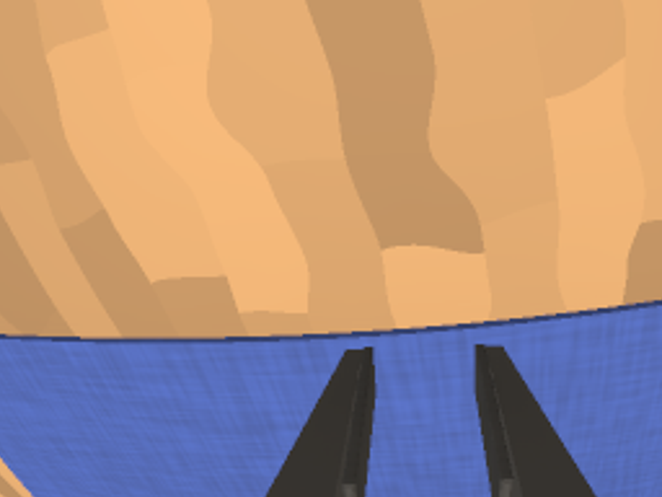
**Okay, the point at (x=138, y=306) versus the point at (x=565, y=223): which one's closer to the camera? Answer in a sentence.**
That would be the point at (x=565, y=223).

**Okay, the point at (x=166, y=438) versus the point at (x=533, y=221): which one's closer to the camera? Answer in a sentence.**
That would be the point at (x=533, y=221).

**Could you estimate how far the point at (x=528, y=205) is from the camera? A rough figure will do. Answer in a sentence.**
It's 0.09 metres away.

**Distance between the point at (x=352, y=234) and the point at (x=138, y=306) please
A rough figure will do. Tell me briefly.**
Just about 0.05 metres.

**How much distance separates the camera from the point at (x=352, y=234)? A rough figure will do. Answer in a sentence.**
The camera is 0.10 metres from the point at (x=352, y=234).

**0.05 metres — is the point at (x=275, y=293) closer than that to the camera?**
no

